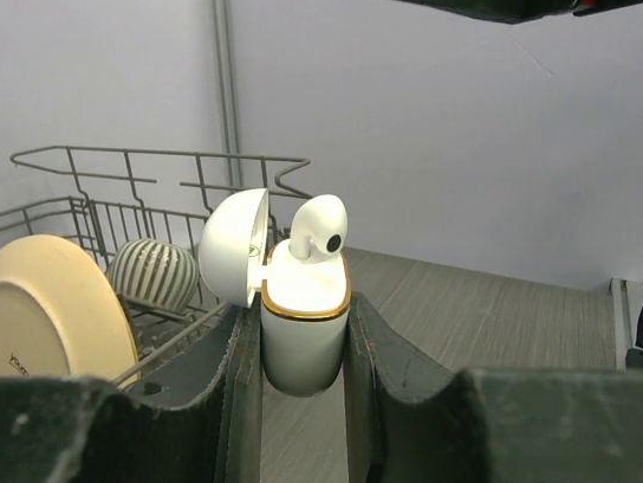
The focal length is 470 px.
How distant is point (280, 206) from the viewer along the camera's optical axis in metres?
0.956

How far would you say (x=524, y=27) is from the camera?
652 millimetres

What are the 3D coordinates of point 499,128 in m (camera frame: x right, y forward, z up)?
(0.271, 0.709, 0.172)

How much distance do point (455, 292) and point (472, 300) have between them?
0.029 meters

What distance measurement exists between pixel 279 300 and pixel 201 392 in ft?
0.148

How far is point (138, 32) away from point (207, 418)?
834 mm

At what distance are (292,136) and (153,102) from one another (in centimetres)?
25.7

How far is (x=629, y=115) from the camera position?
627 mm

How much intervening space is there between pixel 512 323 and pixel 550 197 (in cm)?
21.8

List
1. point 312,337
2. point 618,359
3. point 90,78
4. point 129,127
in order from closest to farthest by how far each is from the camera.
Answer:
point 312,337 < point 618,359 < point 90,78 < point 129,127

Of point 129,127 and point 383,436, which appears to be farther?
point 129,127

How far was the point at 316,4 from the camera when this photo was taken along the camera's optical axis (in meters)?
0.789

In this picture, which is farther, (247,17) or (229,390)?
(247,17)

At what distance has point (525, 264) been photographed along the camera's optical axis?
755 millimetres

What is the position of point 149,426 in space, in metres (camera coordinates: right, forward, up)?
(-0.017, 0.044, -0.018)

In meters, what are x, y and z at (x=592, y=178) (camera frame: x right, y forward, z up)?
(0.392, 0.671, 0.091)

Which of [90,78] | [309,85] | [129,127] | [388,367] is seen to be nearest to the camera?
[388,367]

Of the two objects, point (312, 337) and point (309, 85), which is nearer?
point (312, 337)

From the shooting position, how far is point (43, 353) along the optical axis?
312 millimetres

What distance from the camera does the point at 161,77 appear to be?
805mm

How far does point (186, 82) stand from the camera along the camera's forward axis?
857 millimetres

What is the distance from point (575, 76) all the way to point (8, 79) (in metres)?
0.763

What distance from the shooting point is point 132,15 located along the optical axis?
73.9 cm
